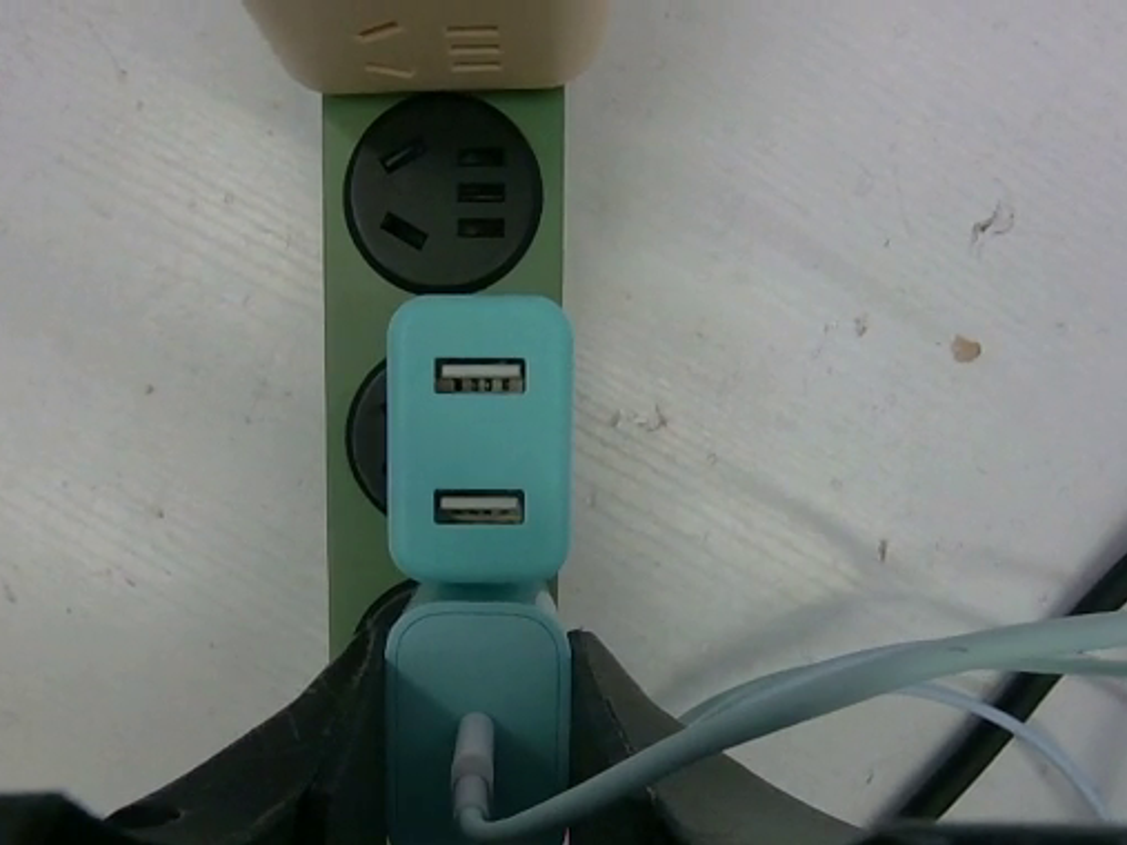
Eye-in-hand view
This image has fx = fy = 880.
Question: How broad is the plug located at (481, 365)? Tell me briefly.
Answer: The plug located at (481, 365) measures 2.5 cm across.

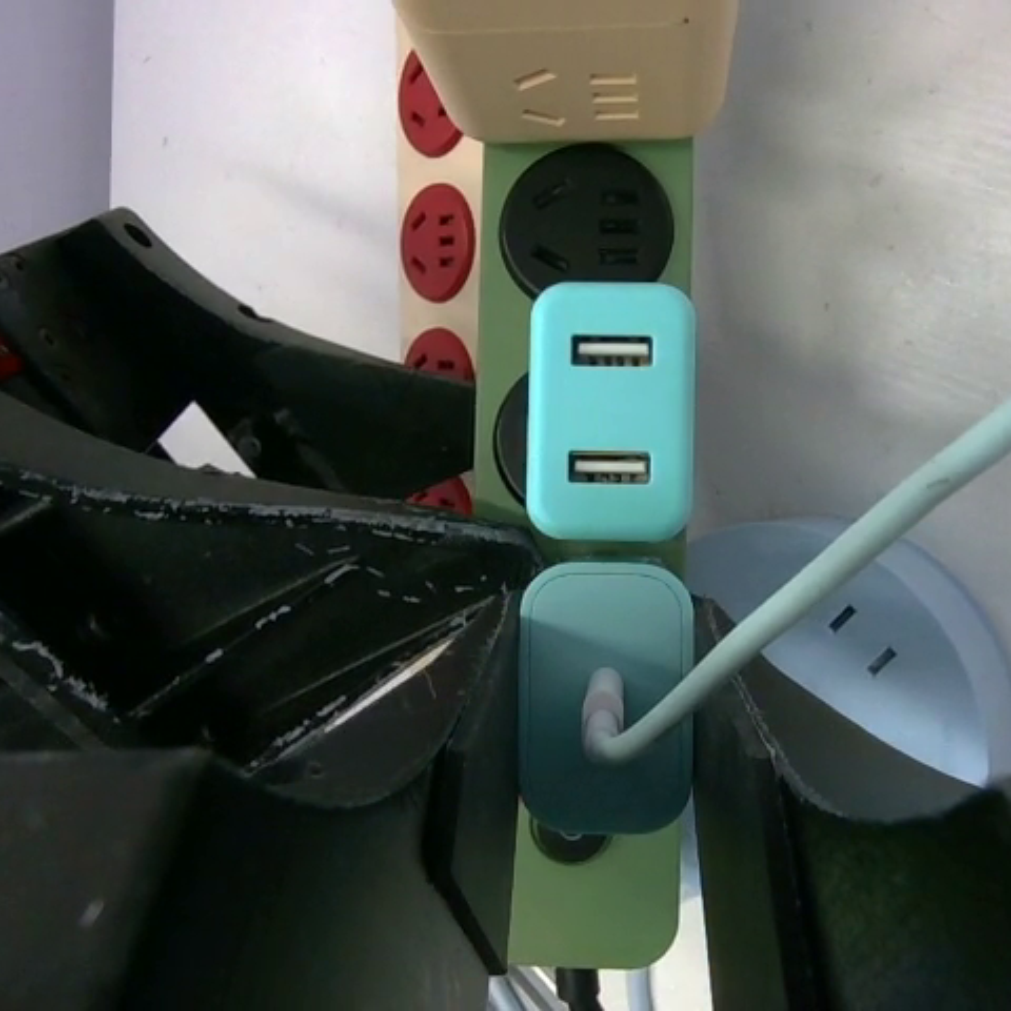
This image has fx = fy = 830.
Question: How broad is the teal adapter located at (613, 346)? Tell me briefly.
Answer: The teal adapter located at (613, 346) measures 2.5 cm across.

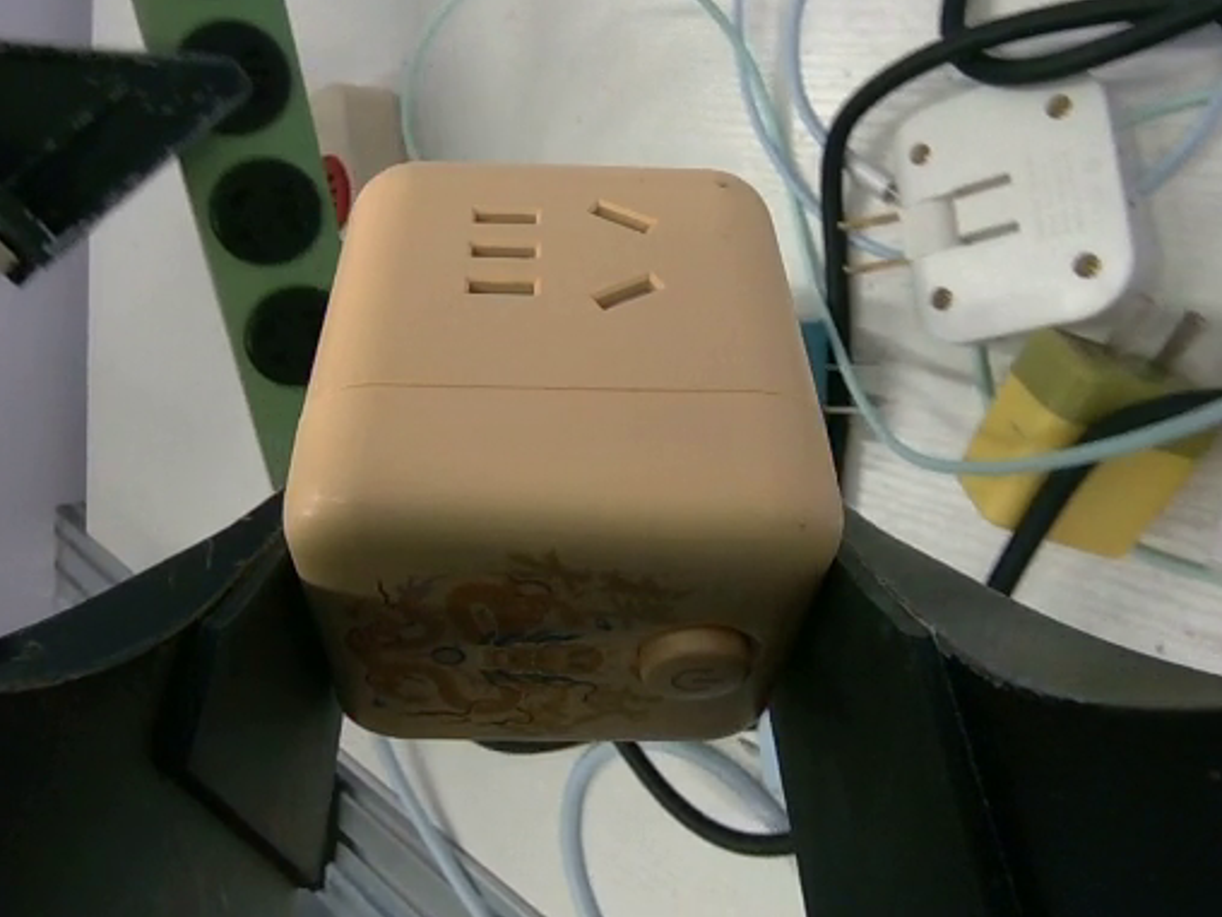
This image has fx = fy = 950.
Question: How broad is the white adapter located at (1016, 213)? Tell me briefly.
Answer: The white adapter located at (1016, 213) measures 5.4 cm across.

